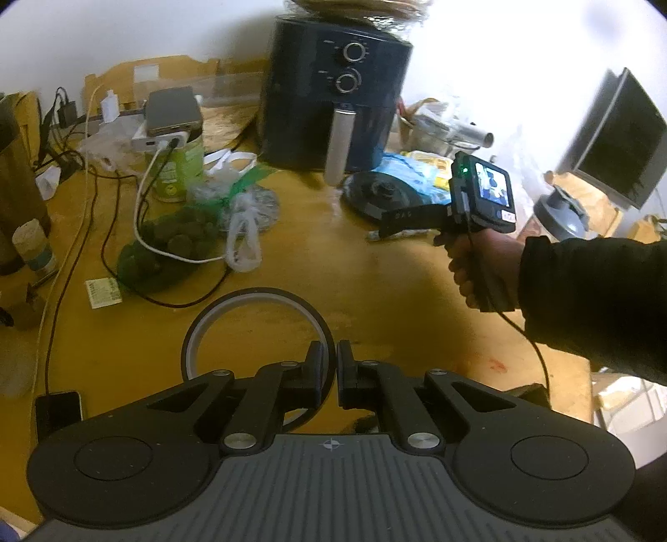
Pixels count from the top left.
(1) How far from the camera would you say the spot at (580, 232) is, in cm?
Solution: 32.4 cm
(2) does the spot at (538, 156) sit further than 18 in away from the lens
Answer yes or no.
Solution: Yes
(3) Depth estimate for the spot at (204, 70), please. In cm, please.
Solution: 61.8 cm
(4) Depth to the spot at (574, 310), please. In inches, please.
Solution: 9.0 in
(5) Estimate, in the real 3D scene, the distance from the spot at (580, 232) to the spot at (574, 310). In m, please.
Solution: 0.175 m
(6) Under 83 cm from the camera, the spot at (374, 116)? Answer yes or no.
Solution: Yes
